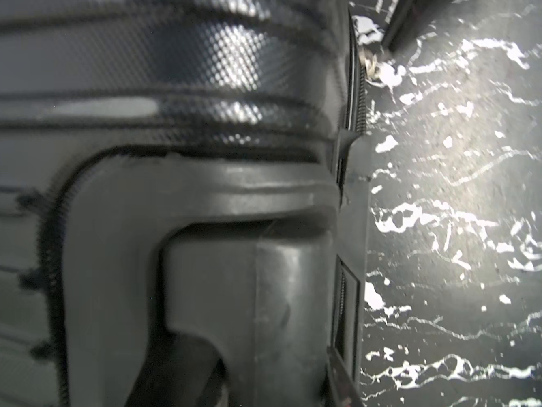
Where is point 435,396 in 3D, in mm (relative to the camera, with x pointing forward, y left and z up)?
(289, -181, -199)

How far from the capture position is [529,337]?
0.857ft

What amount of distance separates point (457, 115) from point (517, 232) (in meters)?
0.120

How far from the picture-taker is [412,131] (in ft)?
0.841

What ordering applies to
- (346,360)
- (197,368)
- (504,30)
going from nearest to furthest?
(197,368)
(346,360)
(504,30)

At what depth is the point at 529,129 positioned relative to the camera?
238mm

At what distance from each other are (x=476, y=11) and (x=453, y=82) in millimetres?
55

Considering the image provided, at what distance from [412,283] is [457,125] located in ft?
0.493

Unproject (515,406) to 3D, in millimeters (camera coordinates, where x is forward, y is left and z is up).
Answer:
(273, -258, -200)

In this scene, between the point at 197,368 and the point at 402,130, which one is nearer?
the point at 197,368

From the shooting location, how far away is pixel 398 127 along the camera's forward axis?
0.848 feet

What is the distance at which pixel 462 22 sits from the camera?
237mm

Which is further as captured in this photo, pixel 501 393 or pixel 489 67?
pixel 501 393

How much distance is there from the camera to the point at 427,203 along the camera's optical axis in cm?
26.3

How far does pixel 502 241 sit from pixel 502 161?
72 millimetres

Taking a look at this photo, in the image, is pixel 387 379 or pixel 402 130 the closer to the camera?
pixel 402 130

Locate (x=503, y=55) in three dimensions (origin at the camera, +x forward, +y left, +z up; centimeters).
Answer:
(23.4, -20.4, 12.1)

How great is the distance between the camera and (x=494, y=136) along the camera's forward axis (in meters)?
0.244

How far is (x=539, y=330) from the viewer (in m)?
0.259

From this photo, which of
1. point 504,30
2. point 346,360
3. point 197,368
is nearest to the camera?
point 197,368

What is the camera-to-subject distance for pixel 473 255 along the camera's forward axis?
0.261 m

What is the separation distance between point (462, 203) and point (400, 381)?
0.635 feet

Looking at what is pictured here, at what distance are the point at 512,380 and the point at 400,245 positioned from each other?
0.582ft
